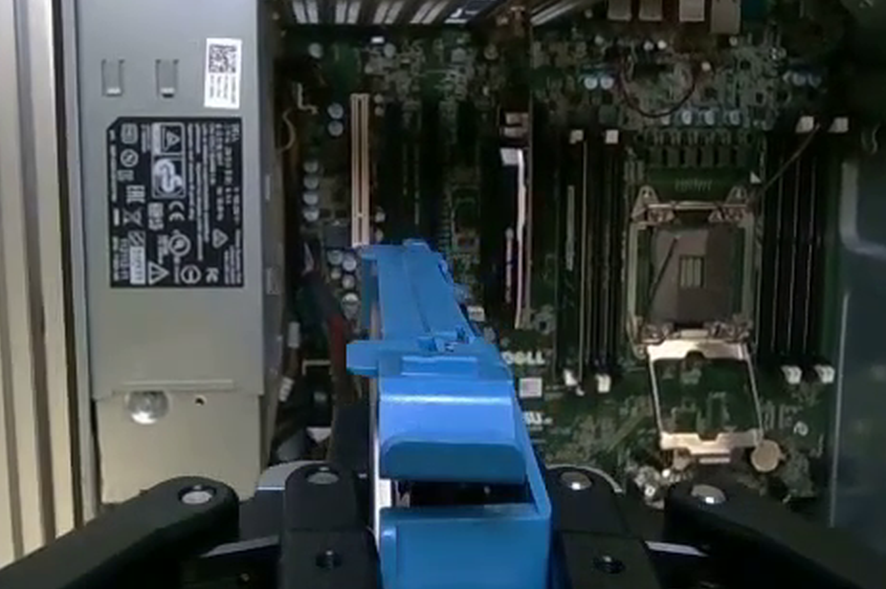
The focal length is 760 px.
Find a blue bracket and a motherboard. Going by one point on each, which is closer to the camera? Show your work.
Blue bracket: pixel (465, 565), depth ≈ 10.2 cm
Motherboard: pixel (615, 171), depth ≈ 44.0 cm
Depths: 10.2 < 44.0
Answer: blue bracket
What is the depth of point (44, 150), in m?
0.455
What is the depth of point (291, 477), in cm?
11.4
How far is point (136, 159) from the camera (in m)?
0.283
